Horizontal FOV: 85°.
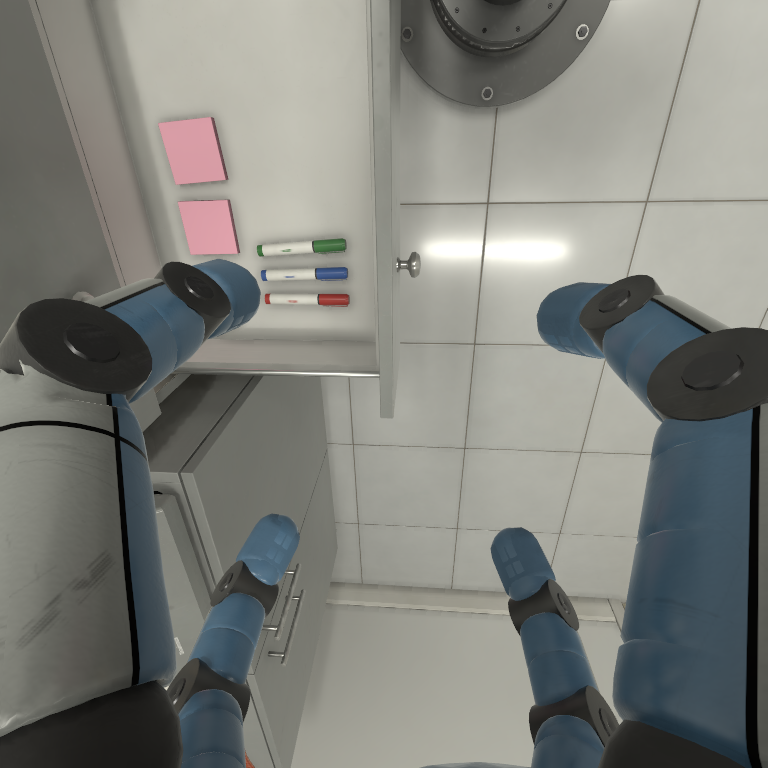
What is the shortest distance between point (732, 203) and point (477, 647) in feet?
5.561

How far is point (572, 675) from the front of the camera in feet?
0.373

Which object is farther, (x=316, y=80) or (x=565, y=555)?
(x=565, y=555)

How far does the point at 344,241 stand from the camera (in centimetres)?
61.2

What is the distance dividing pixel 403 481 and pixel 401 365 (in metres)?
0.490

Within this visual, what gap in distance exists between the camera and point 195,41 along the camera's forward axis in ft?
1.718

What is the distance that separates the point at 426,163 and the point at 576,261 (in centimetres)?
48.9

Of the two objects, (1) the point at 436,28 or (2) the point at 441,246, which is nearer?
(1) the point at 436,28

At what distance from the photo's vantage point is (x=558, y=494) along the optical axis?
1.547 meters

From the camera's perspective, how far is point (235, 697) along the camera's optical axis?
0.113 m

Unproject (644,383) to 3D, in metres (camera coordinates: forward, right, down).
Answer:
(0.071, 0.044, 0.000)

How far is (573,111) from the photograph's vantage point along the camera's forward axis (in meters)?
0.987

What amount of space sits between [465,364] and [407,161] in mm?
606

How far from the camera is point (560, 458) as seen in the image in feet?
4.817

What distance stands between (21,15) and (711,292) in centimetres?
147.3

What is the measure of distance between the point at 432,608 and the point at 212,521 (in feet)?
4.793

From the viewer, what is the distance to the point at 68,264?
42.6 centimetres

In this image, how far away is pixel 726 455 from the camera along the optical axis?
0.049 metres

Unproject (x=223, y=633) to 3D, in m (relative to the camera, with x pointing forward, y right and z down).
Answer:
(0.122, -0.047, 0.074)

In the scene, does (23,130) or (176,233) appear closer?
(23,130)

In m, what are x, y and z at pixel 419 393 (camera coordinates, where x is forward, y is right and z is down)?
(1.387, 0.119, 0.032)

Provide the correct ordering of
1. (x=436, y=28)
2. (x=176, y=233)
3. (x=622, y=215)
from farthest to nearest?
1. (x=622, y=215)
2. (x=436, y=28)
3. (x=176, y=233)

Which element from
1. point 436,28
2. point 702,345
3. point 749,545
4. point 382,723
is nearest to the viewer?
point 749,545
